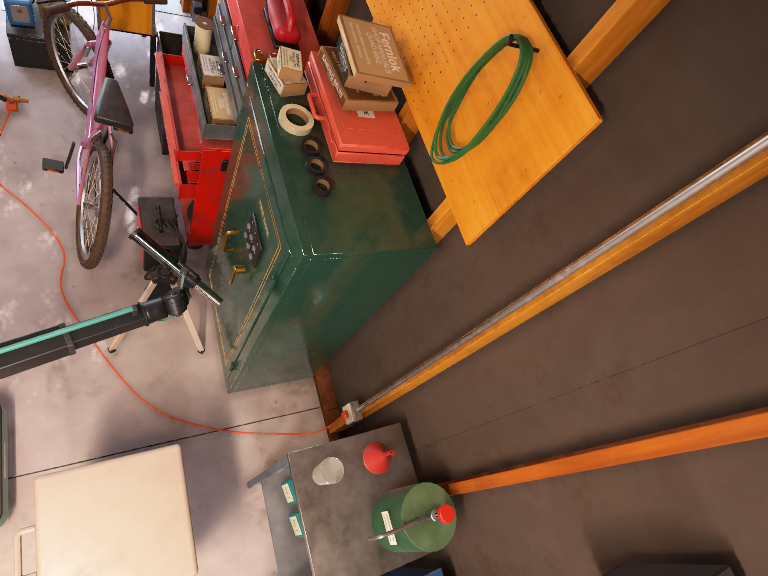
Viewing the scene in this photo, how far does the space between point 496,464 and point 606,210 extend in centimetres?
87.4

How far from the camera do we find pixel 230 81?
76.50 inches

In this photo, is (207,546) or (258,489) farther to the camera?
(258,489)

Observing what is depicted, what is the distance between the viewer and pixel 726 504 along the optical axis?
945mm

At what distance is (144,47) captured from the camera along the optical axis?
3229mm

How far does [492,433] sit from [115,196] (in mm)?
2390

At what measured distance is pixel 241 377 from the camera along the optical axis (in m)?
2.232

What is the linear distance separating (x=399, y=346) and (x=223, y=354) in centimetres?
97.8

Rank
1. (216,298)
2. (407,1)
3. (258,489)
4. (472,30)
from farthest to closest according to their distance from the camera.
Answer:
(258,489) > (216,298) > (407,1) > (472,30)

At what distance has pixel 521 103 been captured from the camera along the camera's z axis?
3.835ft

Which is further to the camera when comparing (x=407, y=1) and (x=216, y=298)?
(x=216, y=298)

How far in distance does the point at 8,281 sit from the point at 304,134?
1.763m

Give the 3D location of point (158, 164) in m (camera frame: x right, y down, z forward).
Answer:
(-1.366, -0.748, 2.866)

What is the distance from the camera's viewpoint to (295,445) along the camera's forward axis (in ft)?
8.057

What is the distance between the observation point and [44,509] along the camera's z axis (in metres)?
1.353

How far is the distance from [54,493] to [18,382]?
0.980 meters

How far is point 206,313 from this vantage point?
2575 mm

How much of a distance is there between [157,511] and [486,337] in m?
1.143

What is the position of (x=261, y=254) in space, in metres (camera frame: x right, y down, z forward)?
(-0.425, -0.116, 1.643)

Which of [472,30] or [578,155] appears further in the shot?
[472,30]

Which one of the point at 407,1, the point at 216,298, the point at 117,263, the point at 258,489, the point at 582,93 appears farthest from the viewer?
the point at 117,263

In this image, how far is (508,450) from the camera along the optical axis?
1.474 m

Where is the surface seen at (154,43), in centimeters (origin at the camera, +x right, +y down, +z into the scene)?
(-138.0, -147.0, 284.4)
